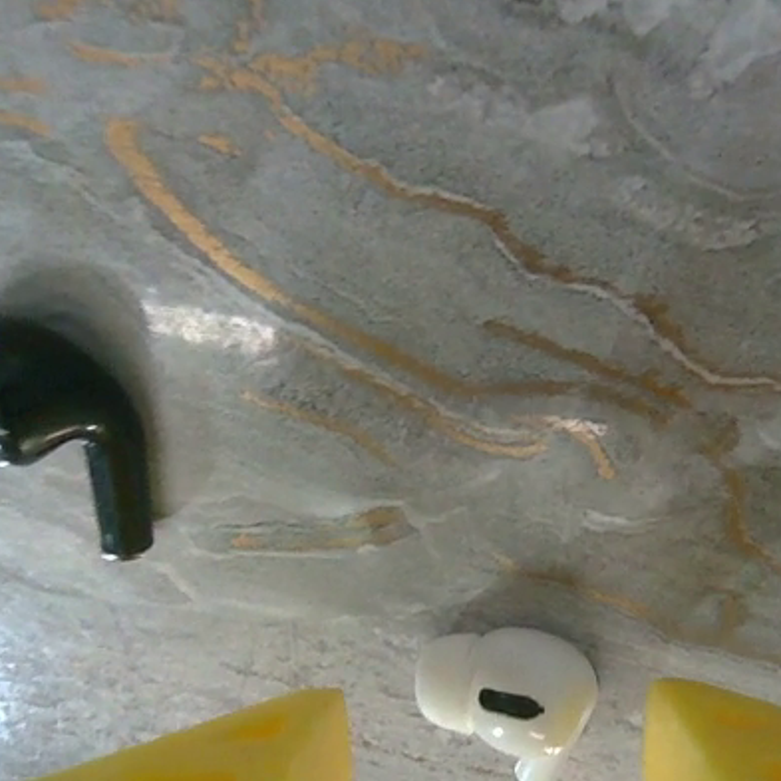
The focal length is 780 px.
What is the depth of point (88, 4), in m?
0.066
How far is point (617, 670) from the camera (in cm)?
10.5
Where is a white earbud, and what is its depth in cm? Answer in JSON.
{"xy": [507, 686], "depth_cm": 9.4}
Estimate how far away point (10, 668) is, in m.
0.117
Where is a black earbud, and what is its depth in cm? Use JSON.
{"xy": [30, 392], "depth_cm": 7.9}
